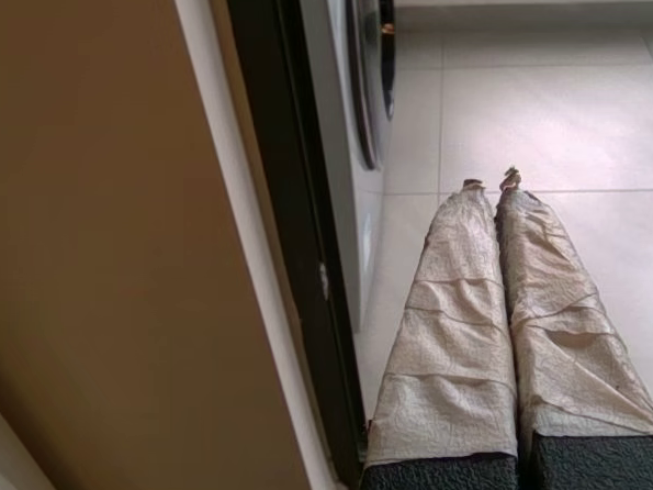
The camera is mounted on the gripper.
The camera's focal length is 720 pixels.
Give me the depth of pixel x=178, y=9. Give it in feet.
1.4 feet
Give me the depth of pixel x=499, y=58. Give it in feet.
6.5 feet
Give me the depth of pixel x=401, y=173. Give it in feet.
5.4 feet
